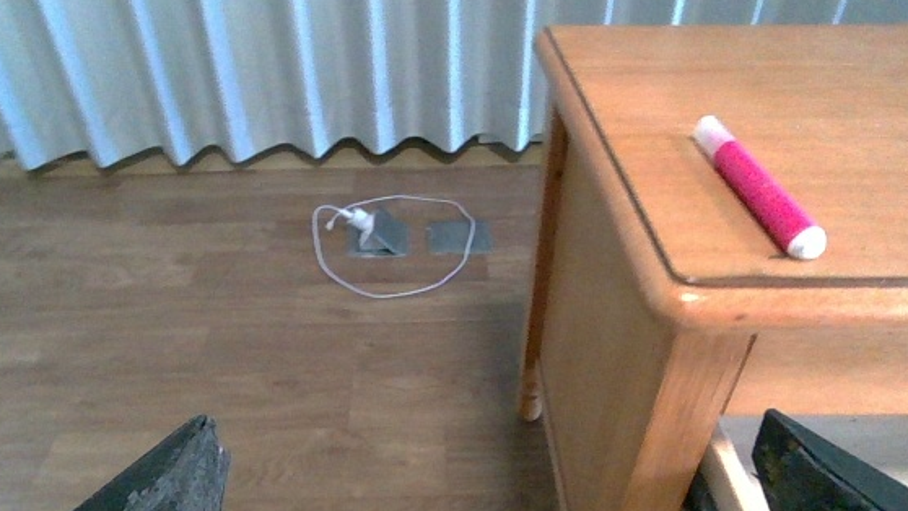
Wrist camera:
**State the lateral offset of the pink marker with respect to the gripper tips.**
161 mm to the right

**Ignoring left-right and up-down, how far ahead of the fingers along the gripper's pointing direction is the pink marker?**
199 mm

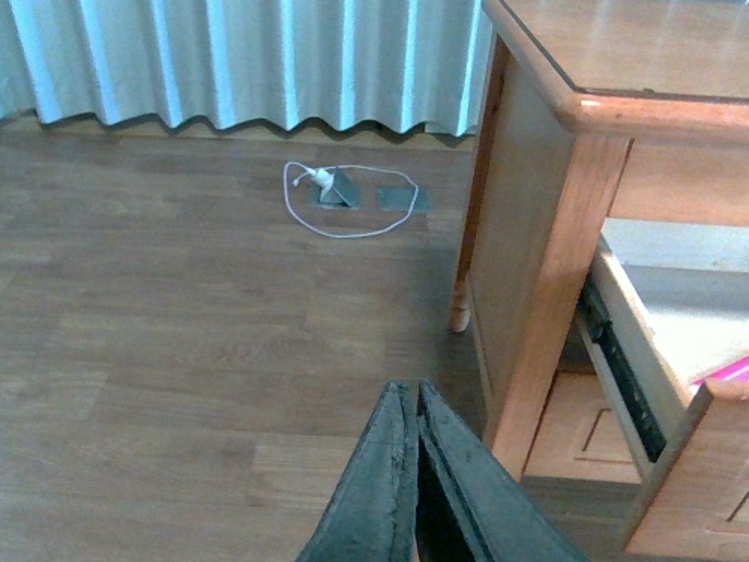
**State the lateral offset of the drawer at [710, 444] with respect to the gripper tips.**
184 mm to the right

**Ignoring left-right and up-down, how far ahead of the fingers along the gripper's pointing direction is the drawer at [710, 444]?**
150 mm

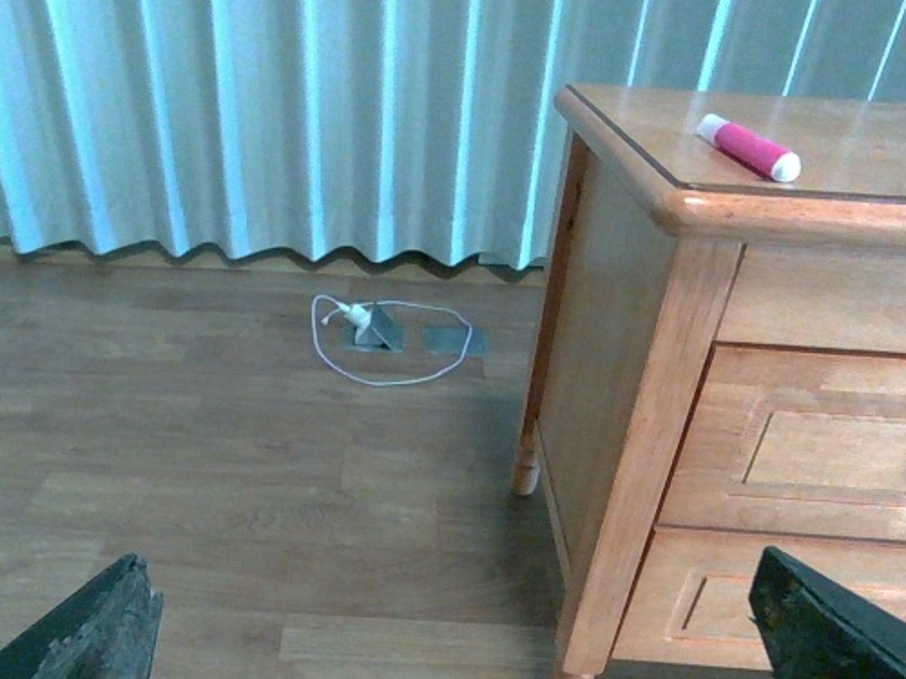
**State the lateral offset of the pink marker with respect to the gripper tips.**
216 mm to the right

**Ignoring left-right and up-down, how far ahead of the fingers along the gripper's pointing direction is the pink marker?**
380 mm

